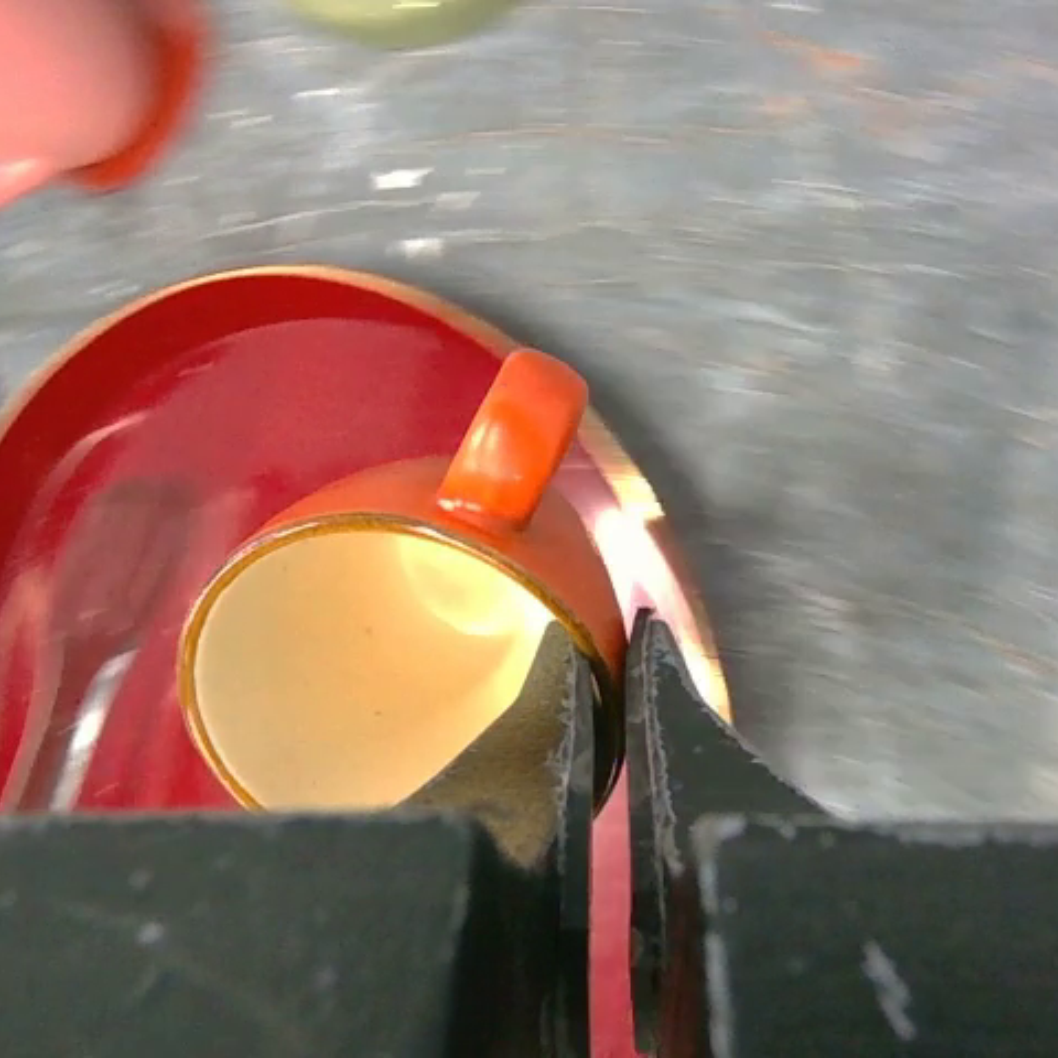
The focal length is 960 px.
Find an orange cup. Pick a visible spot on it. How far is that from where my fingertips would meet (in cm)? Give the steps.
Where the fingertips would meet: at (615, 639), depth: about 15.0 cm
Orange cup: at (373, 616), depth: about 14.8 cm
Forward = object depth - fingertip depth = 14.8 - 15.0 = -0.2 cm
Right of the fingertips: about -3.8 cm
Down from the fingertips: about -0.4 cm
Total distance = sqrt(forward^2 + right^2 + down^2) = sqrt((-0.2)^2 + (-3.8)^2 + (-0.4)^2) = 3.8 cm
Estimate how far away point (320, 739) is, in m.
0.147
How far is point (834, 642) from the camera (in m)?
0.250
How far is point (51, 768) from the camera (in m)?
0.303
